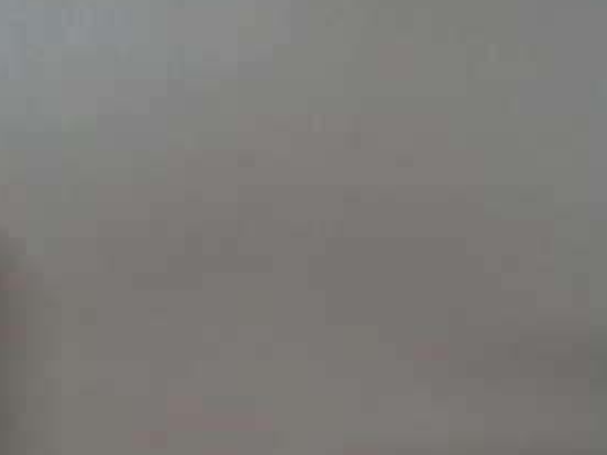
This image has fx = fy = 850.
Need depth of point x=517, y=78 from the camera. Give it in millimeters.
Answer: 533 mm
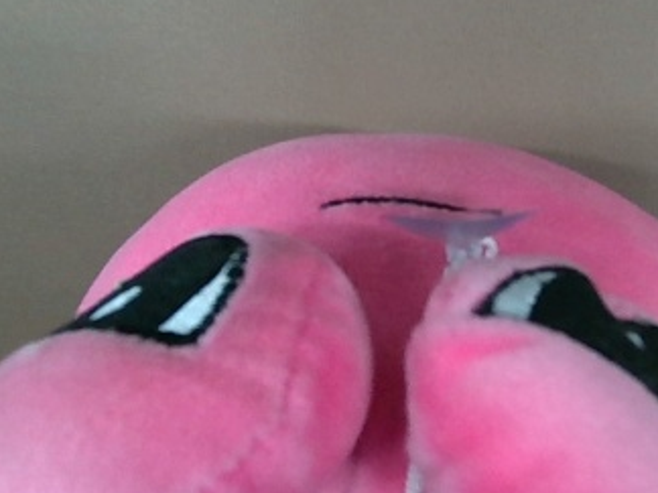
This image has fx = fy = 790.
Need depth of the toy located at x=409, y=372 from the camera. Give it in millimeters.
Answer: 110 mm
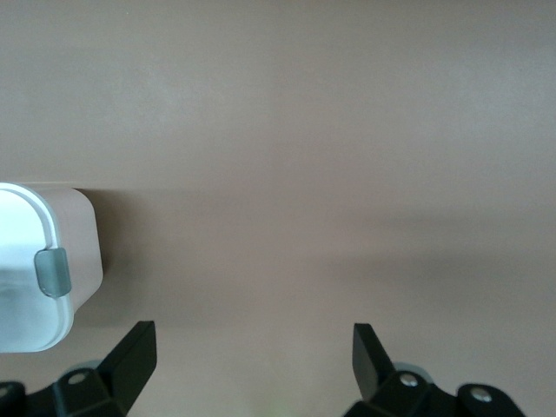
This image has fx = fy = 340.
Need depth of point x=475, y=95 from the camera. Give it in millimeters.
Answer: 522 mm
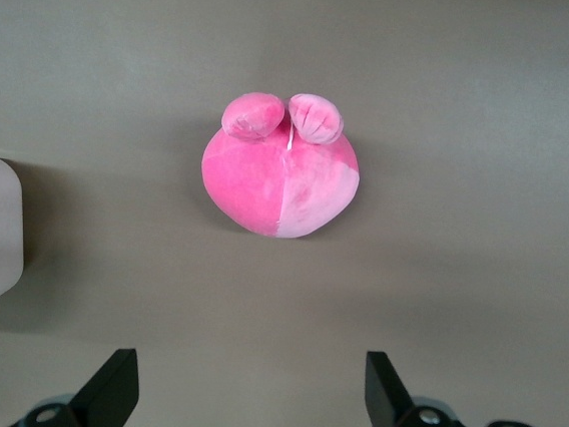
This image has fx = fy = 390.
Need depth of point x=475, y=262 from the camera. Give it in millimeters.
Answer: 559 mm
